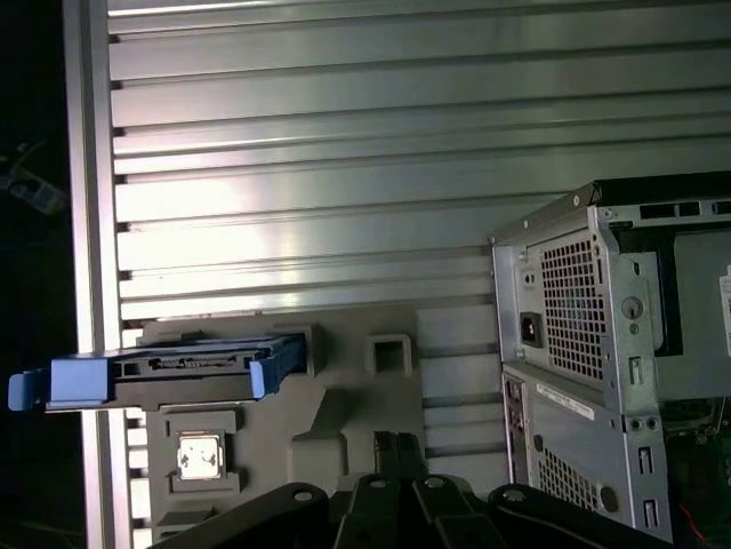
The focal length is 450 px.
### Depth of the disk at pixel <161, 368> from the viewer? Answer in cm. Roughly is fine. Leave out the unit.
21

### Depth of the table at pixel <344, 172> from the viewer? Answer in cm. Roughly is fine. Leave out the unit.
37

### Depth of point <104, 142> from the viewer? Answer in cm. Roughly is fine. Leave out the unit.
37

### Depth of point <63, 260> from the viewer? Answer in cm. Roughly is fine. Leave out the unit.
117

